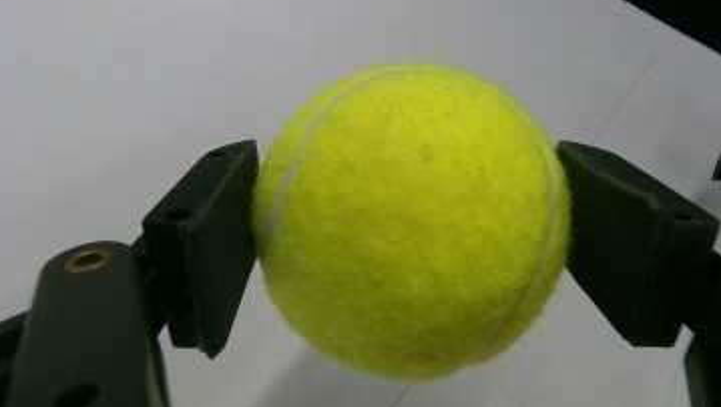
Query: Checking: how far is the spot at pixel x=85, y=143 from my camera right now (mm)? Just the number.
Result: 208
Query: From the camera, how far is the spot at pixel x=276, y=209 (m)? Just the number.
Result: 0.081
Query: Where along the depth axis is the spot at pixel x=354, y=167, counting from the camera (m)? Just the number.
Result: 0.072
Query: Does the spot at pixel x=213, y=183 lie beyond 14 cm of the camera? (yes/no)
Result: no
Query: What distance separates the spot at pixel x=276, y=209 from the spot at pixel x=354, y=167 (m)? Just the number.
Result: 0.018
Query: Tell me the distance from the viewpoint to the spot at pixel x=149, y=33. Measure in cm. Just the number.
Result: 25.6
